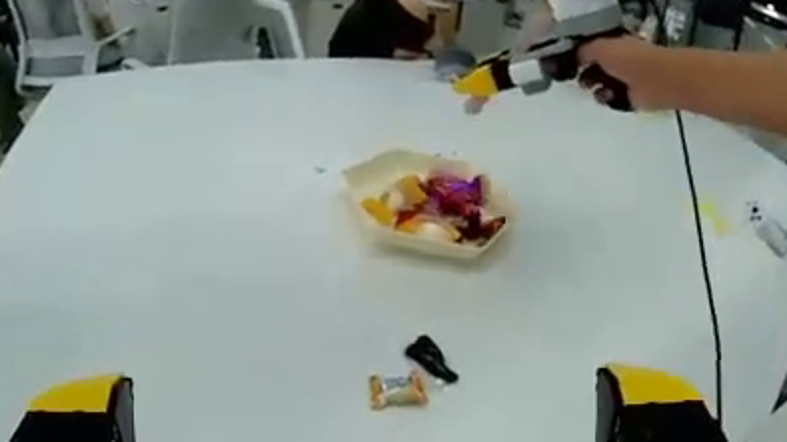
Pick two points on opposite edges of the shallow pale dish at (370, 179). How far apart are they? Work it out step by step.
Physical size ≈ 21.0 cm
Edges: (349, 188), (517, 223)
Size in pixels = √((517 - 349)² + (223 - 188)²) = 172 px
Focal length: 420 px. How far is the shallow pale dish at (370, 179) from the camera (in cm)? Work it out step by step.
Distance = focal length · physical size / size in pixels = 420 · 21.0 / 172 = 51.3 cm
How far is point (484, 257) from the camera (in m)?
0.45
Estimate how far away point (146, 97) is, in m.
0.76
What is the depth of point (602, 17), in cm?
30.7
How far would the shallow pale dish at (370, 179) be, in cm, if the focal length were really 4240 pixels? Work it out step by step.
Distance = focal length · physical size / size in pixels = 4240 · 21.0 / 172 = 517.7 cm
